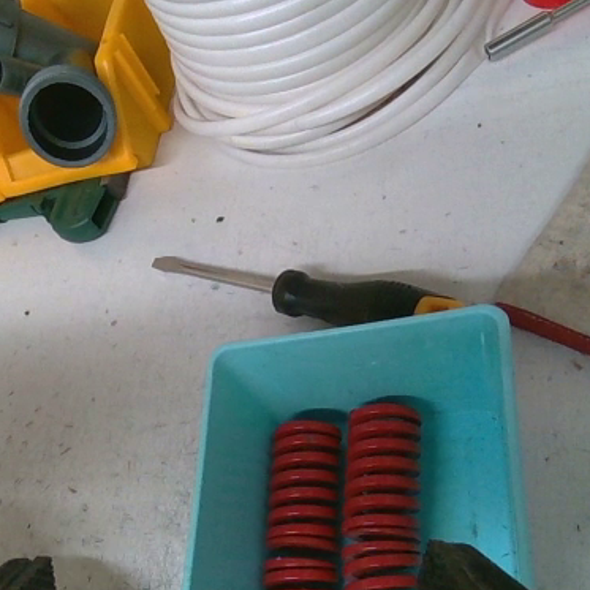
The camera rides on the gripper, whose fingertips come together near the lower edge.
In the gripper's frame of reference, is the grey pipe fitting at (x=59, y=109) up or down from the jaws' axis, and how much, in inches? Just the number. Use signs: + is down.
-1.7
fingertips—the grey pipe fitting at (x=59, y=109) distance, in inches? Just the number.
14.1
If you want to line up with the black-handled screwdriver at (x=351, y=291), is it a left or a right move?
right
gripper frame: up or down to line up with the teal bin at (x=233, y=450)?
down
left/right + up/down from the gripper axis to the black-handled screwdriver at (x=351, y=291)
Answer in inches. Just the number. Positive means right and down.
(2.2, 0.9)
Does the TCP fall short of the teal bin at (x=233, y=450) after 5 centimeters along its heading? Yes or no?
Yes
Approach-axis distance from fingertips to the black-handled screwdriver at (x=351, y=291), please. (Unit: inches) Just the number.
7.8
